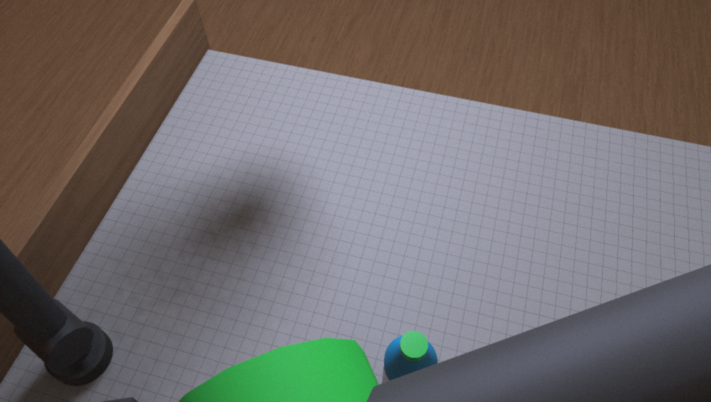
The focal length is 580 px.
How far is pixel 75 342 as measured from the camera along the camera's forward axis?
27.86 inches

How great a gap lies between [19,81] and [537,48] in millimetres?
1764

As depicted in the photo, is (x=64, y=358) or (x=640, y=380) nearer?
(x=640, y=380)

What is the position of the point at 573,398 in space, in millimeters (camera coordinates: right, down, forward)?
(72, 65, 191)

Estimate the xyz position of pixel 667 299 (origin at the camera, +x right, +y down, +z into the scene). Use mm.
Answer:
(114, 36, 210)

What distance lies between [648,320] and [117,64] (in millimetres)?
2063

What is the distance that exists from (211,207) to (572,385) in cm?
79.7

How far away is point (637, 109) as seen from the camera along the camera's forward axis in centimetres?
183.5

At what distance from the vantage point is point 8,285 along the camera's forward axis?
0.587 m

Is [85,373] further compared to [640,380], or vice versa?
[85,373]

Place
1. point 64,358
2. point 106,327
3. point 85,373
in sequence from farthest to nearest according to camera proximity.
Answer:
point 106,327 → point 85,373 → point 64,358

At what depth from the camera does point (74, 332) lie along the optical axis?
0.695 meters

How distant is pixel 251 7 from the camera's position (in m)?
2.139

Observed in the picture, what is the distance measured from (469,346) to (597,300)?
7.98 inches

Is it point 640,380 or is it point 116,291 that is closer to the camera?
point 640,380

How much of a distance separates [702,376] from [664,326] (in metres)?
0.019

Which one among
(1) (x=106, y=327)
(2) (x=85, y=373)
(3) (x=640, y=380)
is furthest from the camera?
(1) (x=106, y=327)

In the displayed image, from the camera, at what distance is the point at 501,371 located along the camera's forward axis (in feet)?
0.665

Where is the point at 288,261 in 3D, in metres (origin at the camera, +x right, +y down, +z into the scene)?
(-0.102, 0.092, 0.872)

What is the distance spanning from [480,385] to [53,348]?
24.87 inches

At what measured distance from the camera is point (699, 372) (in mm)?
191

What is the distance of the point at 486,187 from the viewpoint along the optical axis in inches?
37.13

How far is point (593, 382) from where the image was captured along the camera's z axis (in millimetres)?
193
